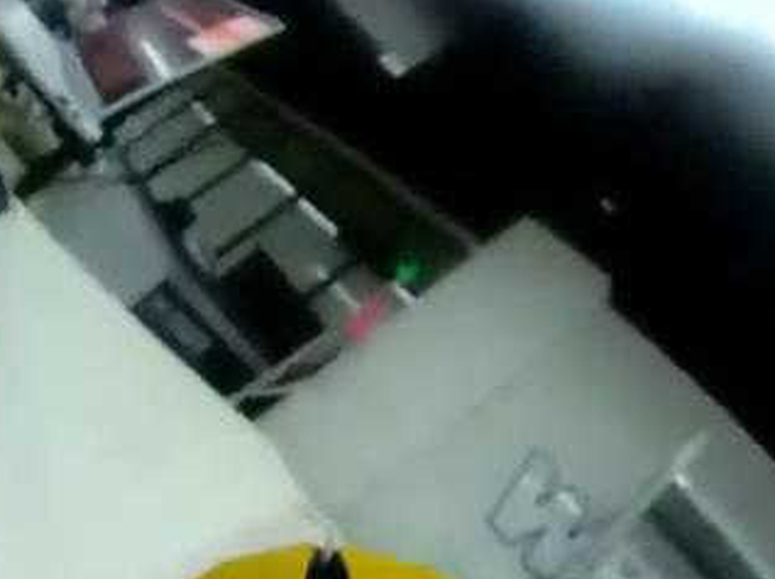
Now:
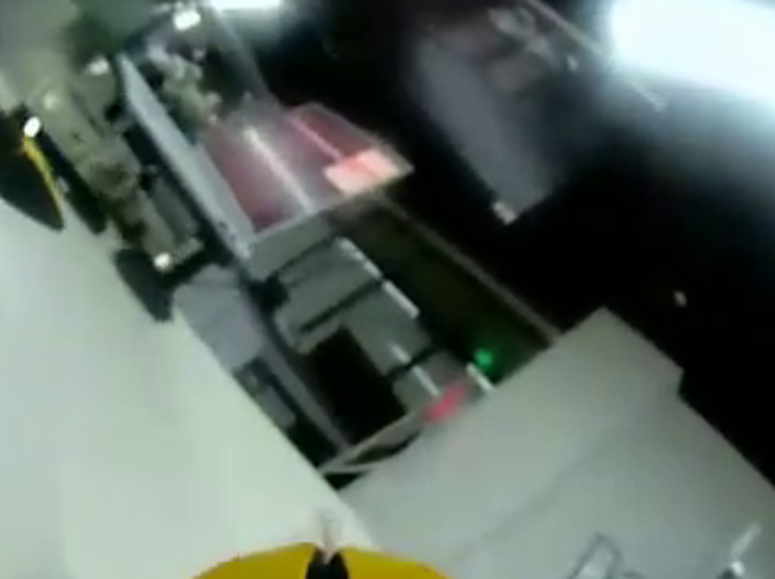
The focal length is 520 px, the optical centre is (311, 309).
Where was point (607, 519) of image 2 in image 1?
[542, 432]
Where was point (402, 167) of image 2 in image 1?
[273, 26]
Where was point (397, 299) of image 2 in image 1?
[314, 218]
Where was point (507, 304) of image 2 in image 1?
[425, 217]
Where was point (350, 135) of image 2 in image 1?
[221, 6]
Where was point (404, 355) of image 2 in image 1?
[323, 273]
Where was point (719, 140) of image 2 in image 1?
[647, 49]
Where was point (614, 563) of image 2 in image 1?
[552, 477]
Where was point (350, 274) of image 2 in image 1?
[264, 194]
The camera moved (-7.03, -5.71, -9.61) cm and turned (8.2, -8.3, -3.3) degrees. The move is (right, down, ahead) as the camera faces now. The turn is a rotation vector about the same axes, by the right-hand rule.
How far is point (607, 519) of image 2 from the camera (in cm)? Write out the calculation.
Same point in image 1: (542, 432)
Lens distortion: too large to triangulate
Depth ≈ 264.0 cm
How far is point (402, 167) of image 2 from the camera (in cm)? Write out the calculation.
Same point in image 1: (273, 26)
Lens distortion: too large to triangulate
Depth ≈ 69.2 cm
